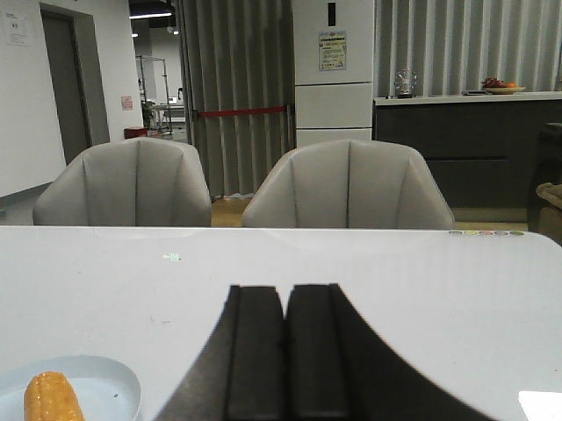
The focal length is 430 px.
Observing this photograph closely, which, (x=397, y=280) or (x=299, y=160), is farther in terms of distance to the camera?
(x=299, y=160)

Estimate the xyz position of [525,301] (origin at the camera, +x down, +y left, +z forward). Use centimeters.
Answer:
(13.7, -33.4, 59.0)

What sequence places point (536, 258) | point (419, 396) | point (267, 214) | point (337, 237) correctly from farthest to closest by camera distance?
point (267, 214) → point (337, 237) → point (536, 258) → point (419, 396)

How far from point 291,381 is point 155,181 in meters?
1.194

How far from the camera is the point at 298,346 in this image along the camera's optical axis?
9.0 cm

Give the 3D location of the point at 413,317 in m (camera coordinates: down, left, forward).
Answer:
(0.150, -0.172, 0.554)

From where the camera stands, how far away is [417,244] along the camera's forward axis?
0.806 metres

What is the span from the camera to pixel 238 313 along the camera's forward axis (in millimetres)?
99

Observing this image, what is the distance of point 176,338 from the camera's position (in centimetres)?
52.2

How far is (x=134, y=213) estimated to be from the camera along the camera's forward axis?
1248 mm

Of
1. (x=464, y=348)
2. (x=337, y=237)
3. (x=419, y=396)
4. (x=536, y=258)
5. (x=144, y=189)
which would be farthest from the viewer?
(x=144, y=189)

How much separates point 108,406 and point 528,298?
537mm

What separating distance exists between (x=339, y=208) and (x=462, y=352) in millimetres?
587

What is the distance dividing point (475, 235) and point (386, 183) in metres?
0.241

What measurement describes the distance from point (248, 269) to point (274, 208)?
0.328 metres

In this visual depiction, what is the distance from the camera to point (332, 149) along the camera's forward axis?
41.86 inches

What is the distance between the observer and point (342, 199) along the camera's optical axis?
104.7 centimetres

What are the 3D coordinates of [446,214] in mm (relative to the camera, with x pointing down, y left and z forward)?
(32, -387, 998)

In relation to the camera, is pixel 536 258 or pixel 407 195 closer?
pixel 536 258

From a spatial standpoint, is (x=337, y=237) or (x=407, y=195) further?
(x=407, y=195)

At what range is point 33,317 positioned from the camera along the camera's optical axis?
1.908 feet

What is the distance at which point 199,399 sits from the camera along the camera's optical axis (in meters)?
0.075
